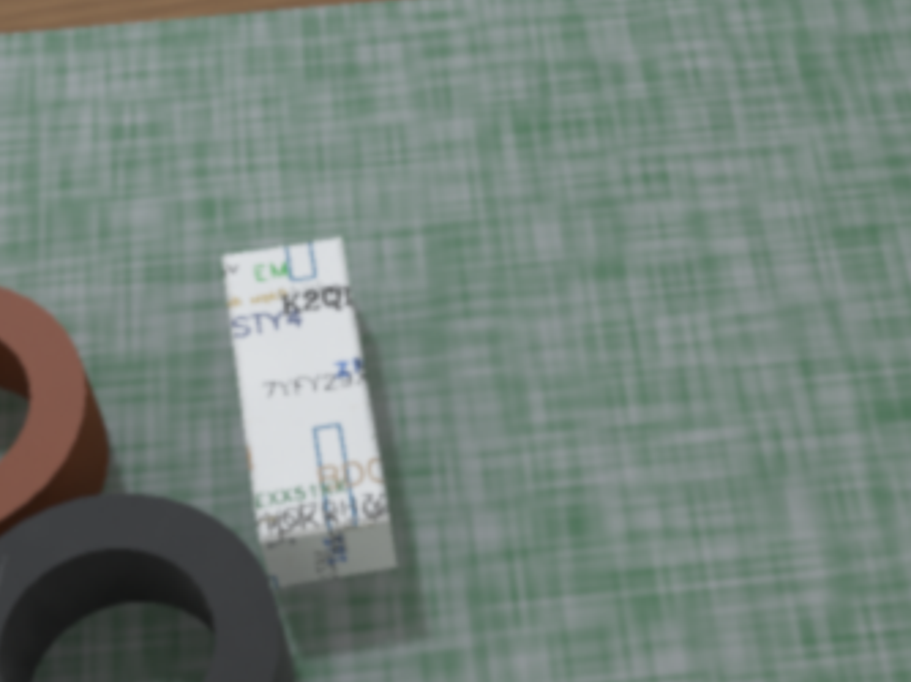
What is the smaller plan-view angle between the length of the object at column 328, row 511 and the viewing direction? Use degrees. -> 6 degrees.
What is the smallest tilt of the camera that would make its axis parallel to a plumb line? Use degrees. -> 34 degrees.
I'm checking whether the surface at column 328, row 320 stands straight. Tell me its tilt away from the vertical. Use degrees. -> 90 degrees.
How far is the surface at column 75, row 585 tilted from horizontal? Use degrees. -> 90 degrees.
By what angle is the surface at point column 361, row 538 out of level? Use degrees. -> 89 degrees.
